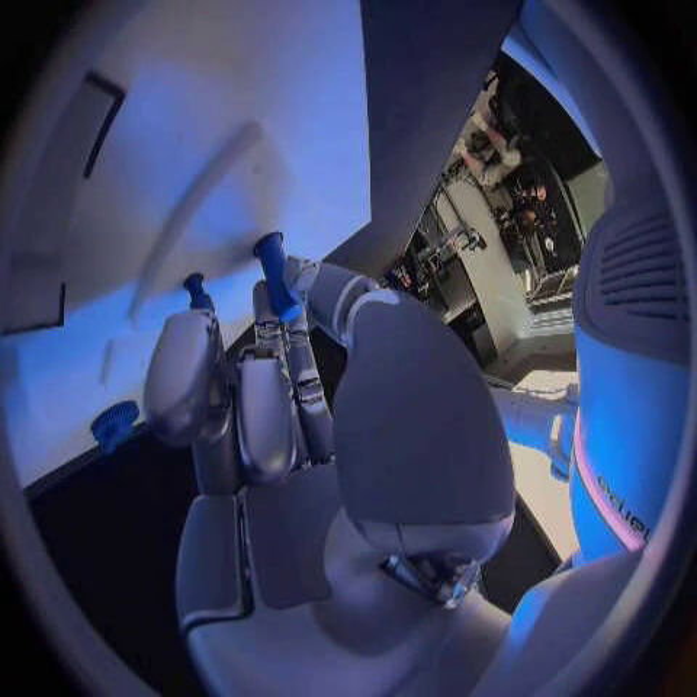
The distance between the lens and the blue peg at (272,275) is 11.0 cm.
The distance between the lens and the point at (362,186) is 13.5 cm.
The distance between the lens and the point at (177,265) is 7.3 cm.
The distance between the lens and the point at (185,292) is 9.1 cm.
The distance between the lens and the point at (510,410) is 32.2 cm.
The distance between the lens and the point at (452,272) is 128.7 cm.
